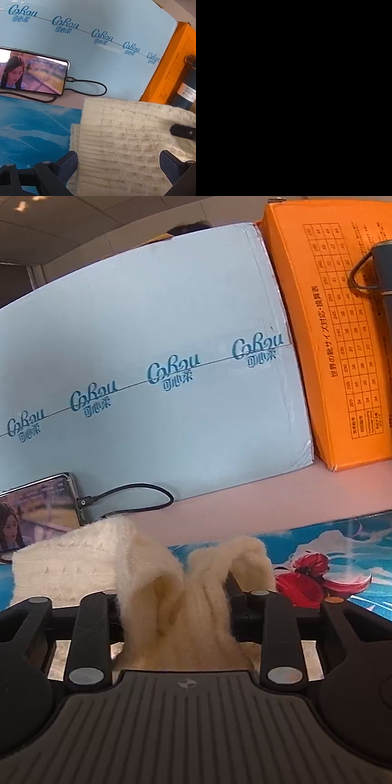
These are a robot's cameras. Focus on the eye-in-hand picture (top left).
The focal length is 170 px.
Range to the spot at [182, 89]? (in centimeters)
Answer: roughly 47.4 cm
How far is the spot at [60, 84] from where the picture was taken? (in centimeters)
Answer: roughly 32.8 cm
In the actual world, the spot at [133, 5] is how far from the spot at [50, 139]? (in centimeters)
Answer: roughly 32.3 cm
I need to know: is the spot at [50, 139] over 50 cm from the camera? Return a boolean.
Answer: false
